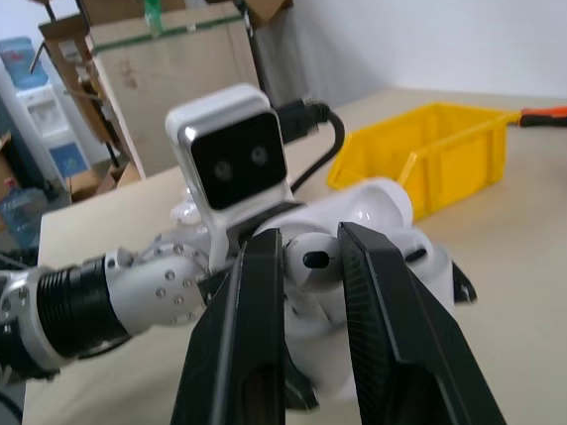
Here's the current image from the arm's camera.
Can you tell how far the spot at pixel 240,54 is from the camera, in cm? 122 centimetres.
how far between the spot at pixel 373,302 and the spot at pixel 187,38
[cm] Looks like 123 centimetres.
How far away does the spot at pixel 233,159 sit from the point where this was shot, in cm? Its depth is about 18 centimetres.
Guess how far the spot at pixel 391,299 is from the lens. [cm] The spot at pixel 391,299 sits about 7 centimetres away.
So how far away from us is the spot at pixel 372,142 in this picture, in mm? Approximately 478 millimetres.
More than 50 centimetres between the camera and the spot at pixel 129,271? No.
